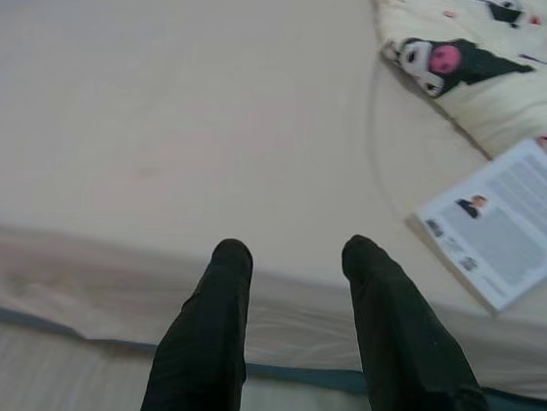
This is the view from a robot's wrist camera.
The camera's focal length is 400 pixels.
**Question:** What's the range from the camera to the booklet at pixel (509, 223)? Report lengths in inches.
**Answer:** 18.3 inches.

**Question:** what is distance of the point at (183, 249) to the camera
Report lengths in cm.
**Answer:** 45.9 centimetres.

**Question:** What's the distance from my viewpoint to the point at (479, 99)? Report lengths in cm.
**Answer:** 55.1 centimetres.

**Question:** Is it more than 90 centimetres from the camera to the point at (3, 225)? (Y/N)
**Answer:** N.

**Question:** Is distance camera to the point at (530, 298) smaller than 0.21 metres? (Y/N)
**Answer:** N.

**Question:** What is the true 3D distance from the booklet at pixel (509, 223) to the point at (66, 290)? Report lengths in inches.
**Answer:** 22.6 inches.

